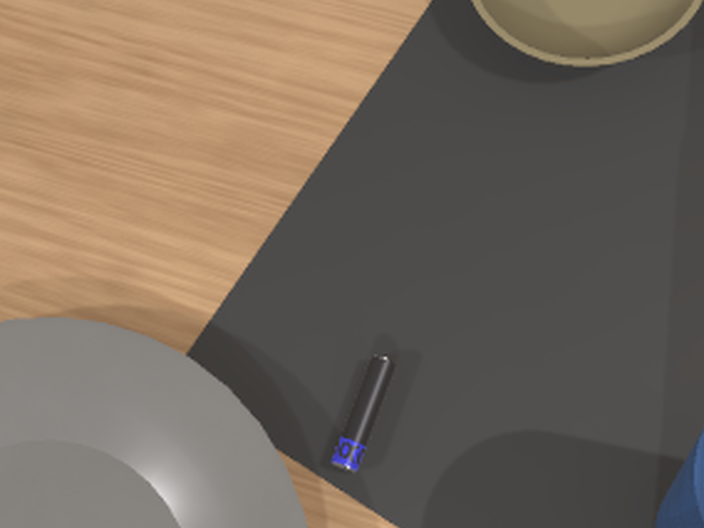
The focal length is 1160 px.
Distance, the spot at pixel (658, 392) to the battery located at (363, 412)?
Around 11.0 cm
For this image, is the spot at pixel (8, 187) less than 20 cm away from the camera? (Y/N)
N
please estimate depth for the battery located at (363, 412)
Around 43.6 cm
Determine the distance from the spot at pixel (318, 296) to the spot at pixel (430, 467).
Around 8.1 cm
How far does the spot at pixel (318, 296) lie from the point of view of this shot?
Around 46.4 cm
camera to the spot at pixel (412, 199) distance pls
Around 47.6 cm
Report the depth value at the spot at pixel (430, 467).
Around 43.8 cm
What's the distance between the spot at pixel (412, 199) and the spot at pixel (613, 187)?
Around 7.8 cm
